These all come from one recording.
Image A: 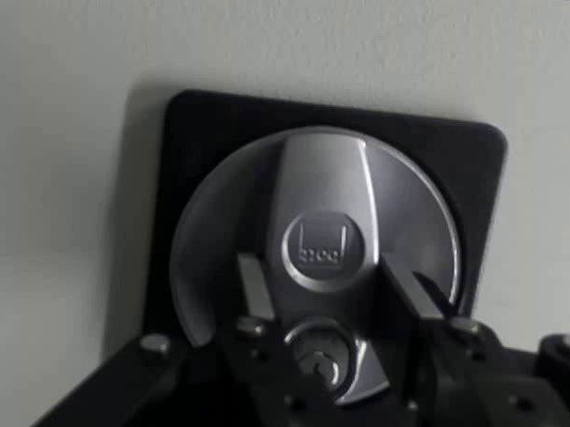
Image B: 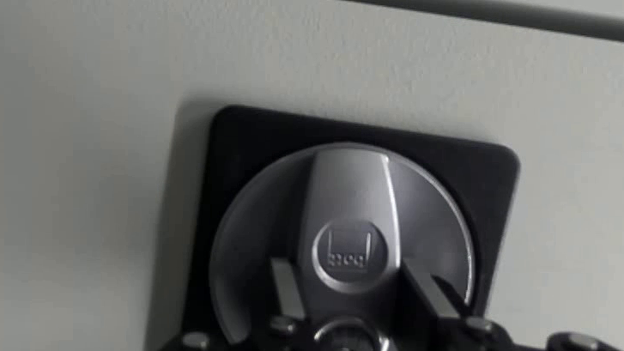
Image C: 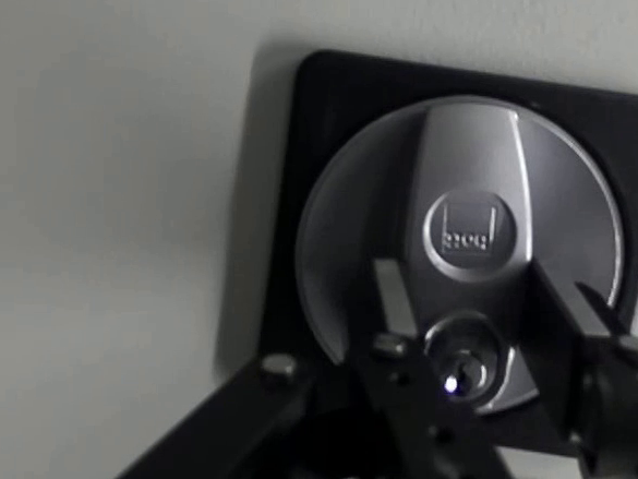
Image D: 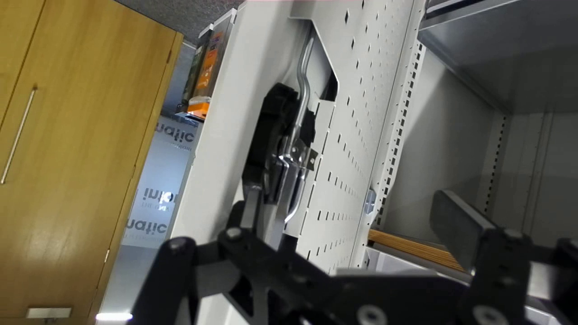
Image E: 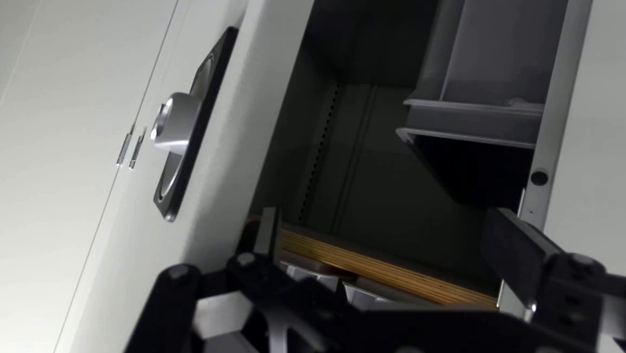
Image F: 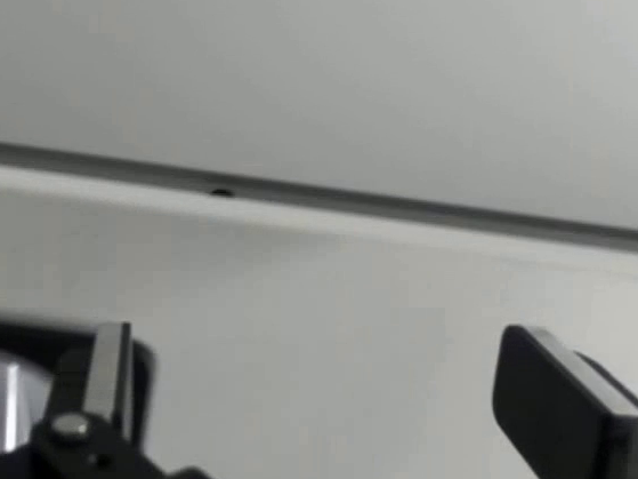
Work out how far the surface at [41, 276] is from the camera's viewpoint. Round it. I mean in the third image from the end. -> roughly 85 inches
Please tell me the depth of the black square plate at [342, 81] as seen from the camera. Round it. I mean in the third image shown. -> roughly 7 inches
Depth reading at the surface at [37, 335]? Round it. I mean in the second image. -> roughly 6 inches
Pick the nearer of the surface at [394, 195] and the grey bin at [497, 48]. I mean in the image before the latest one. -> the grey bin at [497, 48]
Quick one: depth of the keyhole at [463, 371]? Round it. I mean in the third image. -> roughly 6 inches
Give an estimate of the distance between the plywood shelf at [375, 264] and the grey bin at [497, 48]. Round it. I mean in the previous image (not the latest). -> roughly 12 inches
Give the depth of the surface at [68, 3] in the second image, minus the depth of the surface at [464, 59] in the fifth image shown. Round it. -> -13 inches
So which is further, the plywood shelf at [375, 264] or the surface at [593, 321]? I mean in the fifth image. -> the plywood shelf at [375, 264]
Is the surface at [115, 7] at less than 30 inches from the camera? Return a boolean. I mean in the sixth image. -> true
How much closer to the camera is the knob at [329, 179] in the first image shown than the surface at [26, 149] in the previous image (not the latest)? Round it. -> 29 inches
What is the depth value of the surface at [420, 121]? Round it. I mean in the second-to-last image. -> roughly 20 inches
